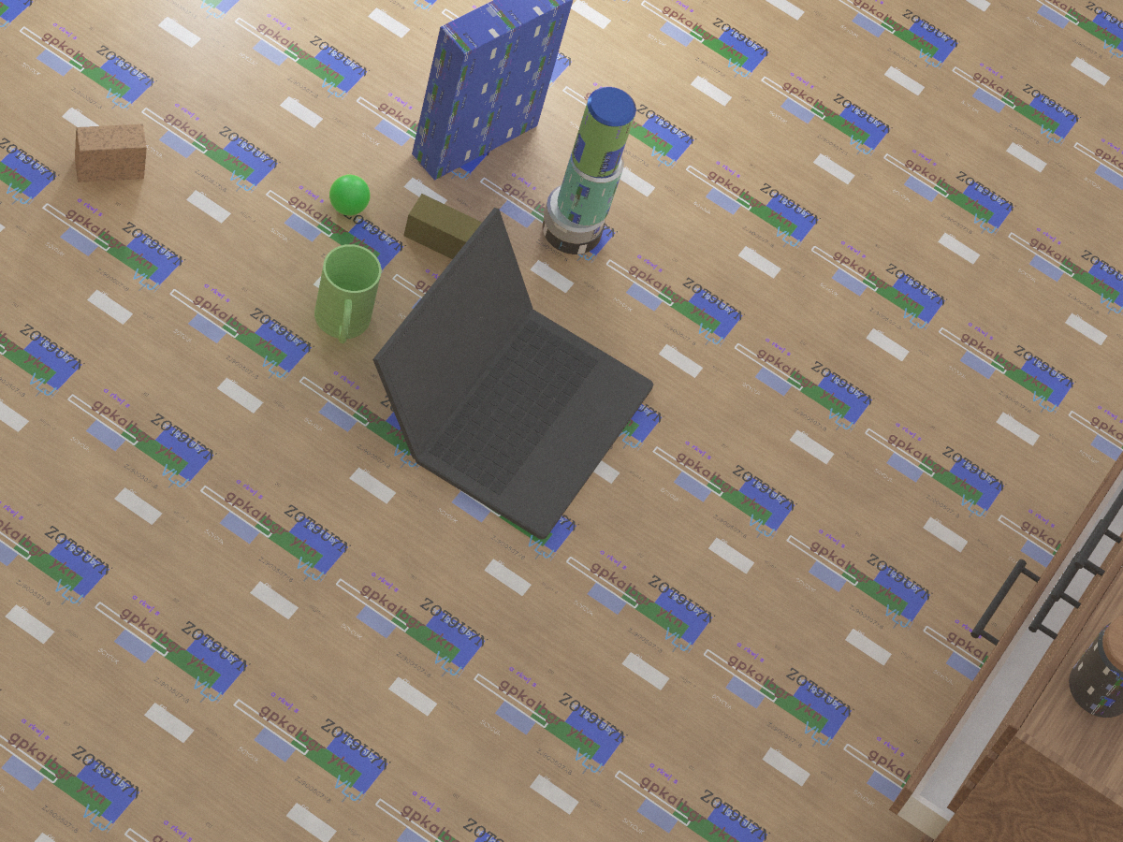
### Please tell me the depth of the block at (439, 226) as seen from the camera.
From the lens, the block at (439, 226) is about 375 cm away.

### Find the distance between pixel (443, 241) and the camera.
The distance between the lens and pixel (443, 241) is 377 cm.

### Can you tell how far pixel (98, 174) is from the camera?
Looking through the camera, pixel (98, 174) is about 374 cm away.

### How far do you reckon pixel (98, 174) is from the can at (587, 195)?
Going straight from pixel (98, 174) to the can at (587, 195) covers 67 cm.

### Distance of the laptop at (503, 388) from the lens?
From the lens, the laptop at (503, 388) is about 368 cm away.

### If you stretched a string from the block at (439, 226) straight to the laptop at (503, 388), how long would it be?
The distance from the block at (439, 226) to the laptop at (503, 388) is 25 cm.

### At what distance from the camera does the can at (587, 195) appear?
Seen from the camera, the can at (587, 195) lies at a depth of 371 cm.

